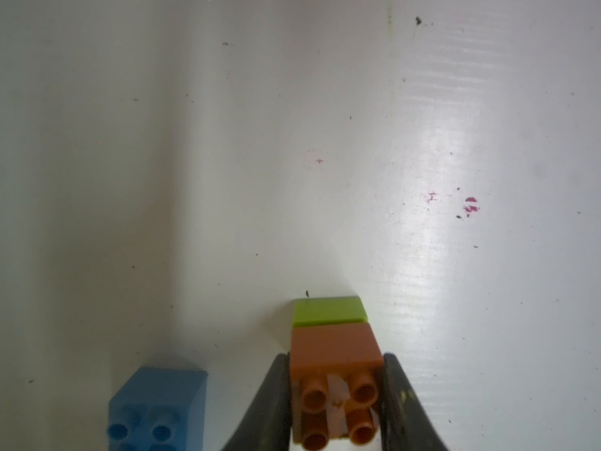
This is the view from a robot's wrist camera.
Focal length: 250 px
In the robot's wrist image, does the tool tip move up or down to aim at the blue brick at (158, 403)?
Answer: down
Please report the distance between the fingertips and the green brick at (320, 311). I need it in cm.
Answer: 2.2 cm
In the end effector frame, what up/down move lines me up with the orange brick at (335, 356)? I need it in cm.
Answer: 1.4 cm up
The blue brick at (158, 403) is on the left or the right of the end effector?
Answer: left
